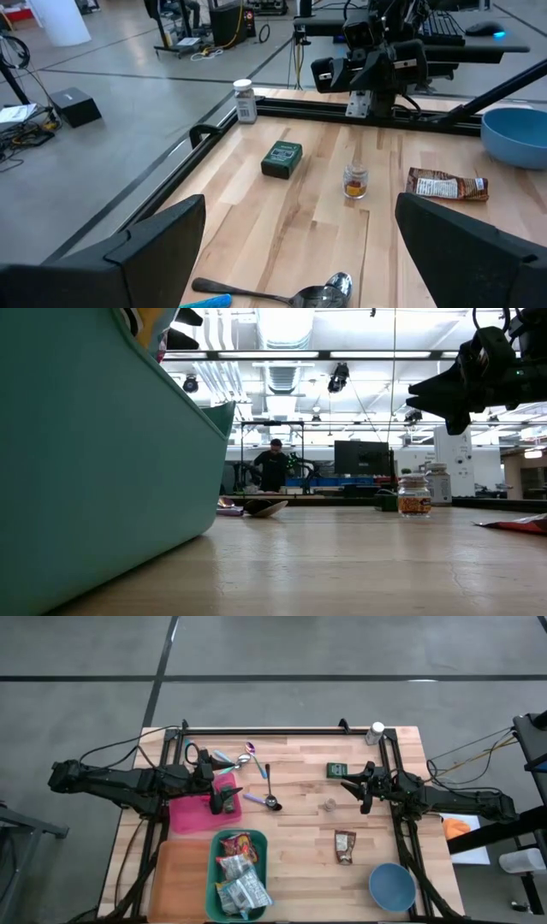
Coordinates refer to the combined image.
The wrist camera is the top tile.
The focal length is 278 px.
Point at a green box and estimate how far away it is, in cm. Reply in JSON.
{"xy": [280, 160], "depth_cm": 53.9}
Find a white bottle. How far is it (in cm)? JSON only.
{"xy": [245, 101], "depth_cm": 69.4}
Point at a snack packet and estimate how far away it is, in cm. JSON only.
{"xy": [446, 184], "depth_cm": 47.1}
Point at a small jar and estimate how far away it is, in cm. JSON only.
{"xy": [356, 181], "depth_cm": 46.1}
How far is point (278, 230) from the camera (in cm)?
43.9
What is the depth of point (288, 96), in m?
0.822
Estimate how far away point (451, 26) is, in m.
1.002
